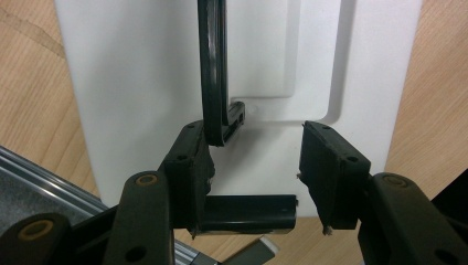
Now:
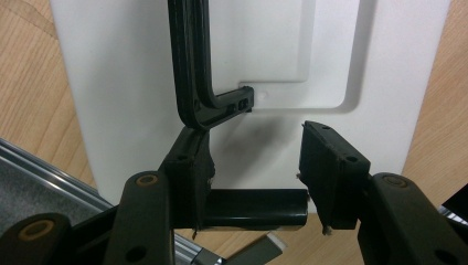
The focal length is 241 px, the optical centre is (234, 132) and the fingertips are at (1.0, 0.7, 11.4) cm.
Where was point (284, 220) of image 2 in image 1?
[276, 224]
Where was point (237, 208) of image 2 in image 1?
[233, 212]
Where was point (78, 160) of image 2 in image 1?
[82, 169]
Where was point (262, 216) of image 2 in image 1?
[256, 221]
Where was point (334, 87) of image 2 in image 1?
[318, 101]
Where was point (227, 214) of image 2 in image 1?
[224, 219]
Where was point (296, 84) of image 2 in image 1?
[283, 99]
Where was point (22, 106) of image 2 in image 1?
[29, 119]
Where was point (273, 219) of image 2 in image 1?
[266, 223]
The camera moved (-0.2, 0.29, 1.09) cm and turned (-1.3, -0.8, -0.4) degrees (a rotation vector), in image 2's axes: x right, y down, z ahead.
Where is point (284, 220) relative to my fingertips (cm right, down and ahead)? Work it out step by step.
Match in image 1: (276, 224)
Lens distortion: small
Without the rotation = (276, 224) rotated by (1.3, 0.8, 0.4) degrees = (278, 218)
Parallax in x = 278 − 284 = -6 px, too small to triangulate
Depth by eye ≈ 13.0 cm
Right of the camera = (x − centre x) × depth / focal length = (284 − 234) × 13.0 / 241 = 2.7 cm
Down from the camera = (y − centre y) × depth / focal length = (220 − 132) × 13.0 / 241 = 4.7 cm
From the fingertips = (right, down, depth) − fingertips = (2.7, 4.7, 13.0) − (1.0, 0.7, 11.4) = (1.7, 4.0, 1.6) cm
Between the fingers? no
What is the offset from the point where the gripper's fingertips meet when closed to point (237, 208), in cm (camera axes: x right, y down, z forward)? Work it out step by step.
Match in image 1: (233, 212)
Lens distortion: small
Without the rotation = (233, 212) rotated by (1.3, 0.8, 0.4) degrees = (236, 206)
Parallax in y = 206 − 208 = -2 px, too small to triangulate
Depth by eye ≈ 13.1 cm
Right of the camera = (x − centre x) × depth / focal length = (237 − 234) × 13.1 / 241 = 0.2 cm
Down from the camera = (y − centre y) × depth / focal length = (208 − 132) × 13.1 / 241 = 4.1 cm
From the fingertips = (right, down, depth) − fingertips = (0.2, 4.1, 13.1) − (1.0, 0.7, 11.4) = (-0.8, 3.4, 1.7) cm
Between the fingers? no
